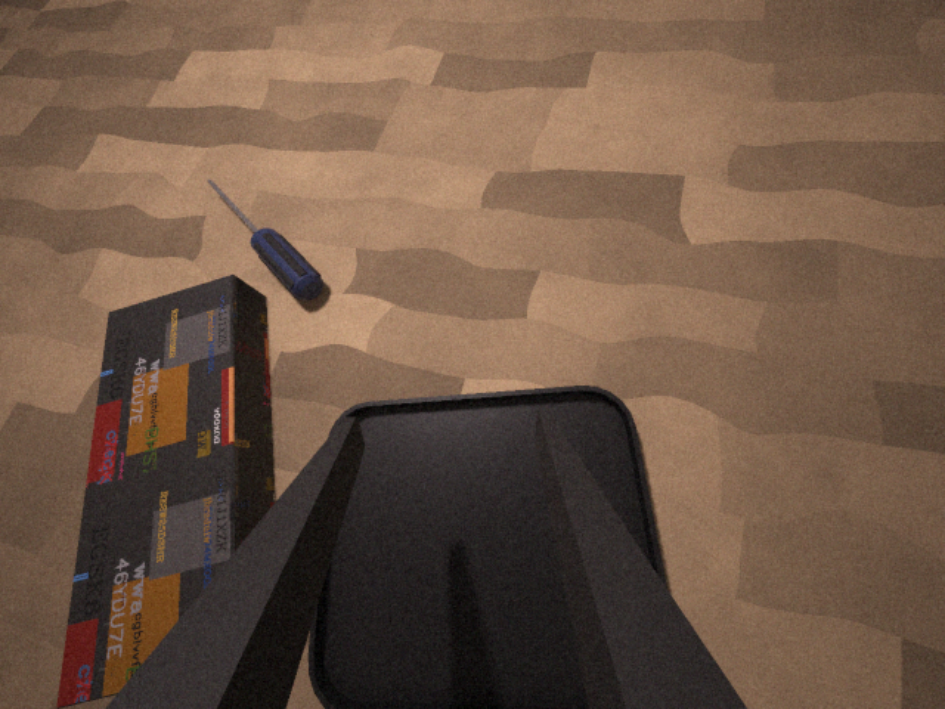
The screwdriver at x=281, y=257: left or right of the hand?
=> I'm going with left.
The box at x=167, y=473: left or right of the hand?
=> I'm going with left.
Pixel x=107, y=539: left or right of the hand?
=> I'm going with left.
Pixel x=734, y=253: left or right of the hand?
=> I'm going with right.
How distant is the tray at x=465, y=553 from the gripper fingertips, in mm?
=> 91 millimeters in a straight line.
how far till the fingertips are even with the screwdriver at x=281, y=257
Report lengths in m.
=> 0.140 meters ahead.
